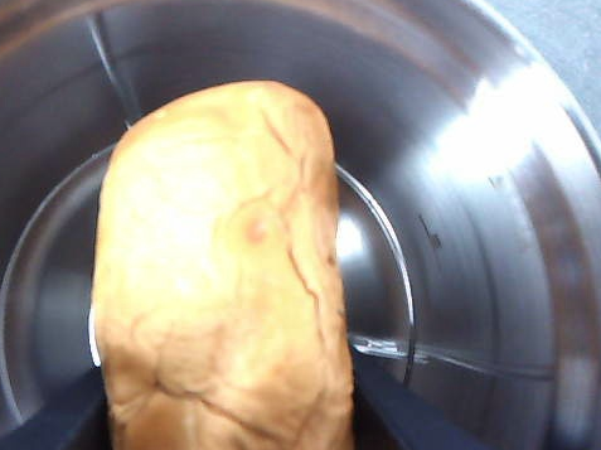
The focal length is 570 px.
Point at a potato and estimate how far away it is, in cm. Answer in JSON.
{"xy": [222, 305], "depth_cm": 8.8}
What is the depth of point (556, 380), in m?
0.11
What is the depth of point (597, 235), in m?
0.11
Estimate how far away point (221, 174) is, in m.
0.10
